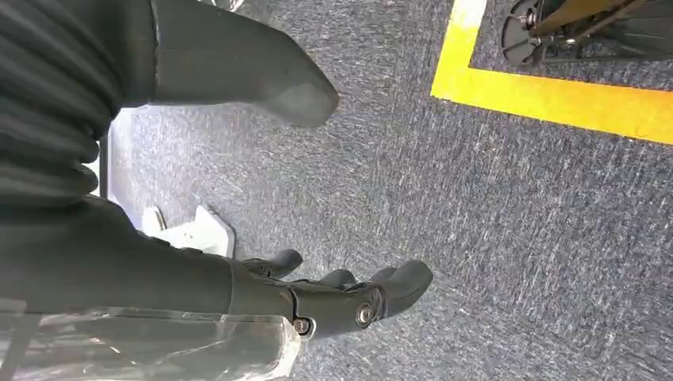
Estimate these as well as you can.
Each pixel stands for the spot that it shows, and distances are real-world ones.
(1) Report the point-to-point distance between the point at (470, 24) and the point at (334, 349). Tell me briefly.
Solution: Around 0.767 m, point to point.
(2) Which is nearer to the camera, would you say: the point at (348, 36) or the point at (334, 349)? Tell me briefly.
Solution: The point at (348, 36) is closer.
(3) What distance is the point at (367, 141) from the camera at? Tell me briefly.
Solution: The depth is 0.725 m.
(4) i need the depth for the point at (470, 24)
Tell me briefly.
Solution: Approximately 0.553 m.
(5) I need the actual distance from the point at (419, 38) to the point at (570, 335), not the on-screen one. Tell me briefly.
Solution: Just about 0.538 m.
